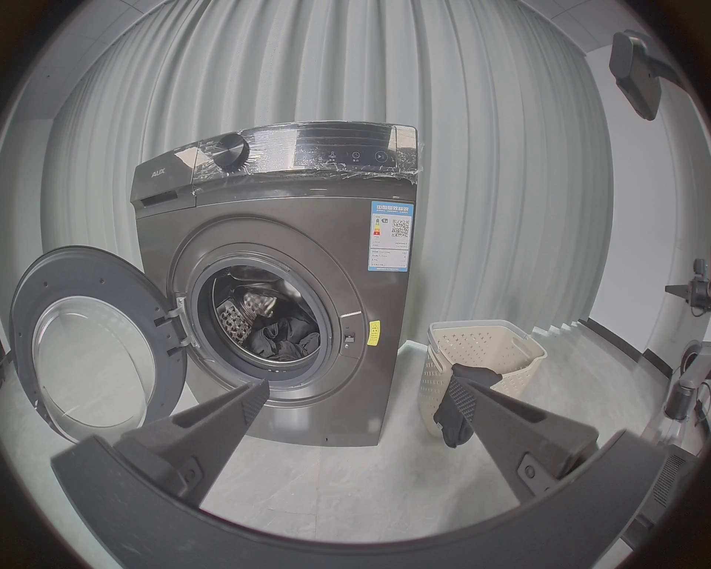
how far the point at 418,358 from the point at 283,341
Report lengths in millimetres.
721 millimetres
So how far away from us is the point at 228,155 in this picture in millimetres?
230 millimetres
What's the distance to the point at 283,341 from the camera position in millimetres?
573 millimetres
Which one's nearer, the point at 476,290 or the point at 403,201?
The point at 403,201
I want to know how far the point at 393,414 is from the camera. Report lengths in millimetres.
652 millimetres
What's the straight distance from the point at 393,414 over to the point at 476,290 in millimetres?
729 millimetres
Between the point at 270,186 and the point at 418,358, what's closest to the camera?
The point at 270,186
